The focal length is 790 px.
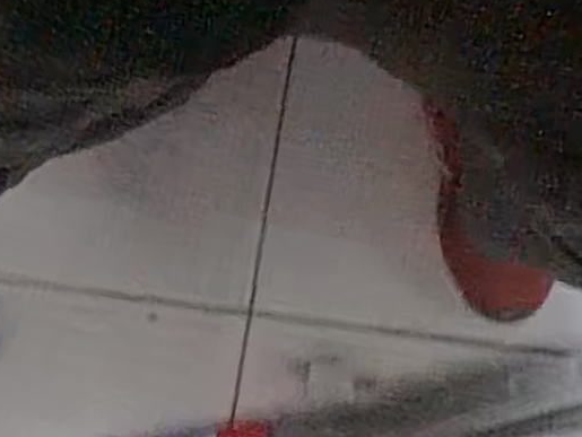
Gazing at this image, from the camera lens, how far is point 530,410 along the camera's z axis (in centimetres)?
61.5

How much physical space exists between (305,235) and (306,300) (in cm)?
5.7

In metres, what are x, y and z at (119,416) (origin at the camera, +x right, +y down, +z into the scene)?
(-0.138, 0.159, 0.652)

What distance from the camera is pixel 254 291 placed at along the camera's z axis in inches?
26.52

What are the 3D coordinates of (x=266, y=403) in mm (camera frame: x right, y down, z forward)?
(-20, 148, 640)

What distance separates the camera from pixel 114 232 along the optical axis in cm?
68.5

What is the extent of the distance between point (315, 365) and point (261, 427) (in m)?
0.064

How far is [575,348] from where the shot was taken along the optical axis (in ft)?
2.070

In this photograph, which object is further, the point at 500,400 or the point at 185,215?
the point at 185,215

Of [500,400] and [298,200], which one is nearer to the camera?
[500,400]

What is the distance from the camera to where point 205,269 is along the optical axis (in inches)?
26.86

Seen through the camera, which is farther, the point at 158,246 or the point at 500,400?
the point at 158,246

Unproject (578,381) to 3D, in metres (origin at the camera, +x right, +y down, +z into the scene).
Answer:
(0.228, 0.129, 0.625)

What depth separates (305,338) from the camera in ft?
2.151

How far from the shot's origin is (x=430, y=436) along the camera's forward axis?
0.601 meters

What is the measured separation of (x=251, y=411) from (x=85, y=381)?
13.9 cm

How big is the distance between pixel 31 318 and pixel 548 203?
1.468 feet

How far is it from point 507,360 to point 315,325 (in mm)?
157

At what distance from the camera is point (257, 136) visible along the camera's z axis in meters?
0.700

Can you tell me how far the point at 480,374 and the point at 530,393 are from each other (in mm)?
42

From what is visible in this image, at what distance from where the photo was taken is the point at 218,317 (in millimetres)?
671
